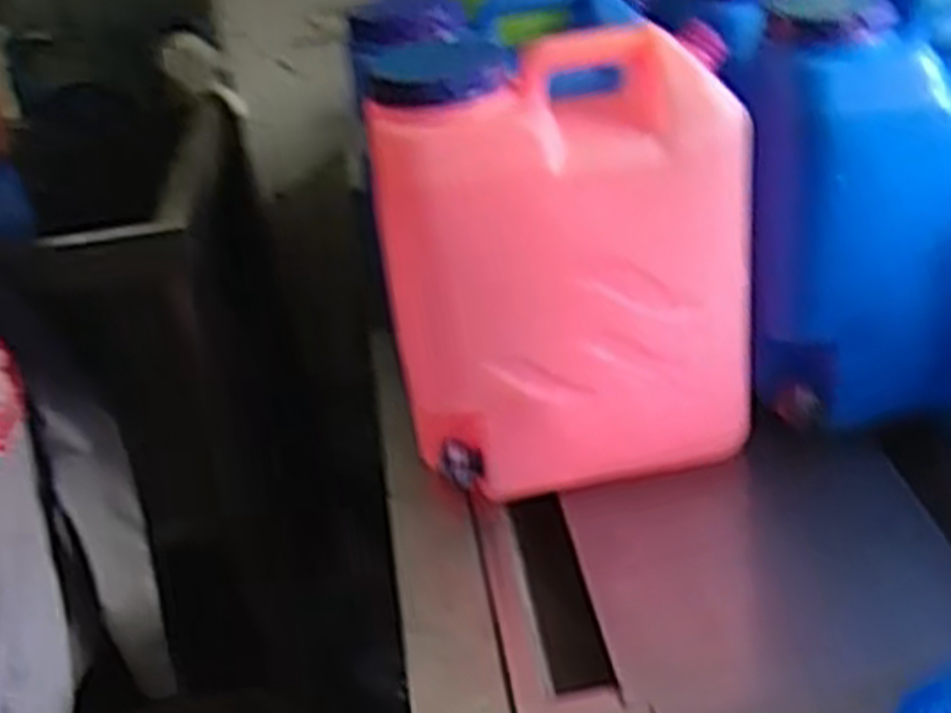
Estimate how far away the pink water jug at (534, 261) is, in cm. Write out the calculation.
Opposite edges: (558, 34), (558, 491)
True size ≈ 41.8 cm
Size in pixels = 491 − 34 = 457 px
Focal length ≈ 1220 px
Distance = focal length × true size / size in pixels = 1220 × 41.8 / 457 = 111.6 cm
